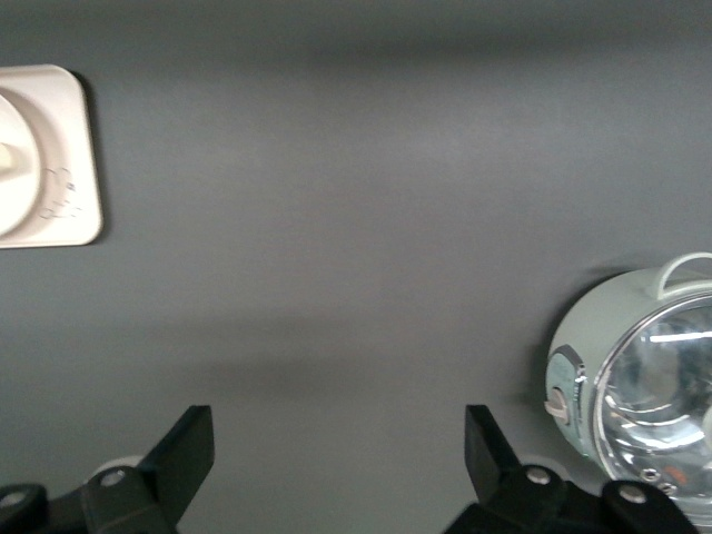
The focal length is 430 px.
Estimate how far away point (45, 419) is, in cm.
61.9
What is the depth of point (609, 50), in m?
0.492
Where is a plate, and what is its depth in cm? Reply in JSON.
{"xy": [21, 189], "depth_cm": 56.5}
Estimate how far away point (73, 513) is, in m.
0.102
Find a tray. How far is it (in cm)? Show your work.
Position in the image: (77, 145)
Edges: (51, 65), (51, 246)
Size in pixels = 246 - 65 = 181 px
True size ≈ 23.0 cm
Depth = focal length · true size / size in pixels = 430 · 23.0 / 181 = 54.6 cm
